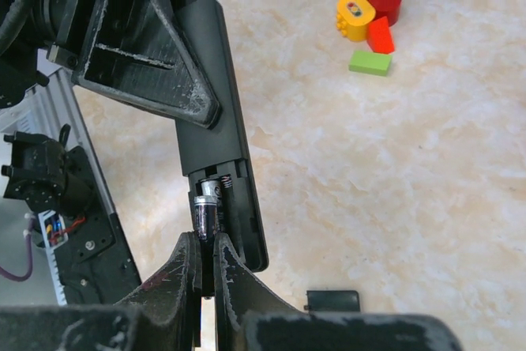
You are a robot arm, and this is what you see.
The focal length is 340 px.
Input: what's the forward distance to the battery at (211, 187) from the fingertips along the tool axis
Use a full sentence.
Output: The gripper's remaining advance to be level with the battery at (211, 187) is 1.3 in.
